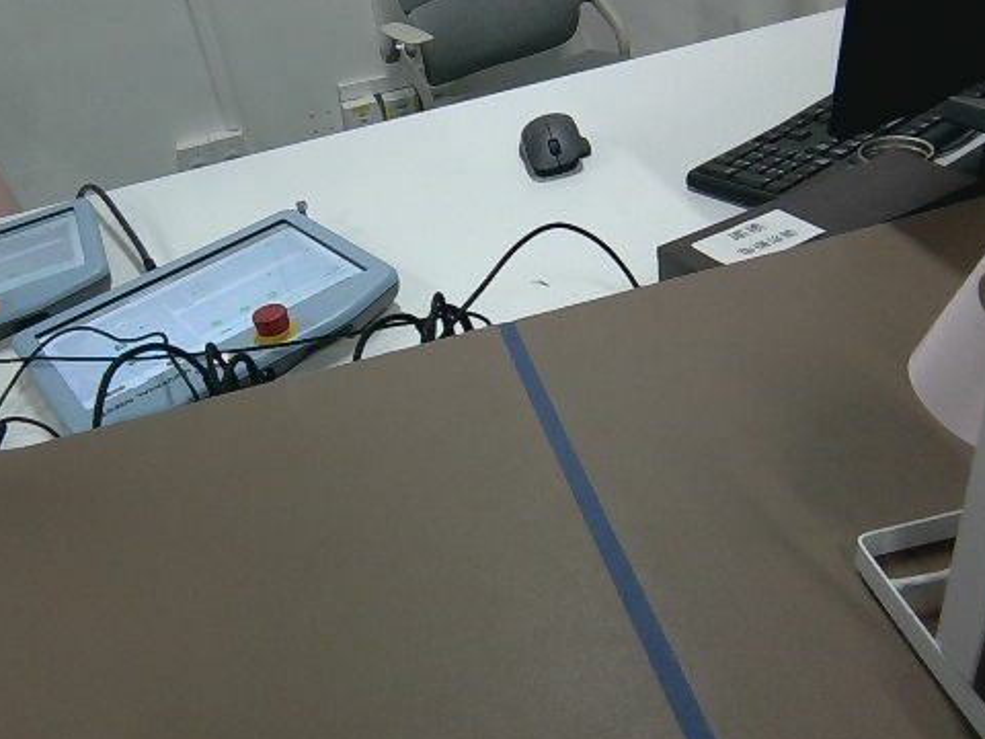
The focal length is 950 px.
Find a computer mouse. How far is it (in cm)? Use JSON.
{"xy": [553, 146], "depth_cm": 98.4}
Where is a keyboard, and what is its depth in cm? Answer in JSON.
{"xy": [758, 171], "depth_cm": 87.2}
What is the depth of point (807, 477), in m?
0.434
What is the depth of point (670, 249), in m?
0.690
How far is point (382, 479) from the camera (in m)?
0.487
